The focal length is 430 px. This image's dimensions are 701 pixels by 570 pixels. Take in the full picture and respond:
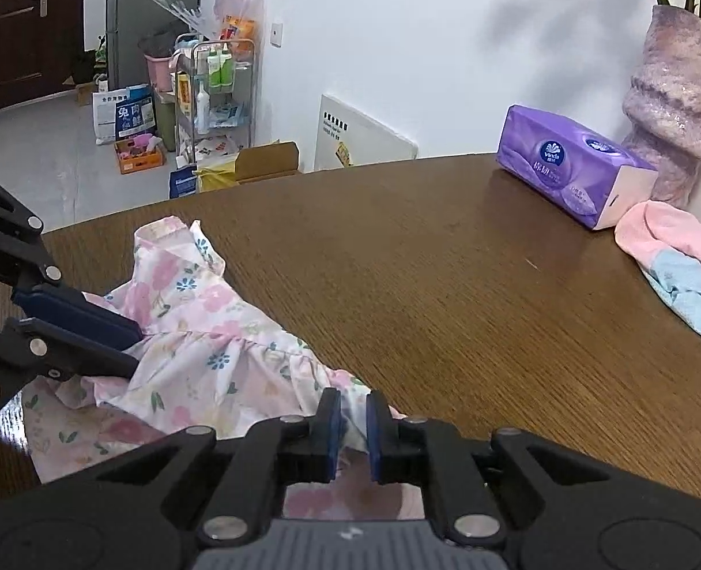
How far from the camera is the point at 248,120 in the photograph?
1628mm

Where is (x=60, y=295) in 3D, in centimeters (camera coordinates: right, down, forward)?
(-11.5, 0.3, 14.4)

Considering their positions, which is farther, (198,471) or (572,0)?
(572,0)

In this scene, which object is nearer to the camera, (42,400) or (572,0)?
(42,400)

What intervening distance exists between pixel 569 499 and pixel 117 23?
8.969 ft

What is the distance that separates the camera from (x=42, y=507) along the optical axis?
4.8cm

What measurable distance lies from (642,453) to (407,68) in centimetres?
86.0

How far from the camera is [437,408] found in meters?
0.181

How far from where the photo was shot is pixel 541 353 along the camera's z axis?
214 mm

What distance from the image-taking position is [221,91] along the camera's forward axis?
55.45 inches

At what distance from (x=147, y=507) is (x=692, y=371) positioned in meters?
0.303

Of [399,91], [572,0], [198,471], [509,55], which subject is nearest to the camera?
[198,471]

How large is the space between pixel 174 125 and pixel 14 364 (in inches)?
84.90

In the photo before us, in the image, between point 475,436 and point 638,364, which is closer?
point 475,436

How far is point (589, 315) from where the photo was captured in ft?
0.806

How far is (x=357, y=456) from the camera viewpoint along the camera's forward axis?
13.8cm

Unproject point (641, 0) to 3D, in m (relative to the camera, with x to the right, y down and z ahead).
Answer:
(0.389, -0.388, 0.385)

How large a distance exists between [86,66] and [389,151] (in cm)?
344.3

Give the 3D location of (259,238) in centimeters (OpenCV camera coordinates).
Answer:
(-5.7, -2.9, 26.6)

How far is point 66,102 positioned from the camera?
2871mm

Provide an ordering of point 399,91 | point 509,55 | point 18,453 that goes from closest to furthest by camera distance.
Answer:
point 18,453
point 509,55
point 399,91

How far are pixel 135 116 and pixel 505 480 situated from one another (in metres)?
2.586

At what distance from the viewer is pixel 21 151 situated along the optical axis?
2.150 meters
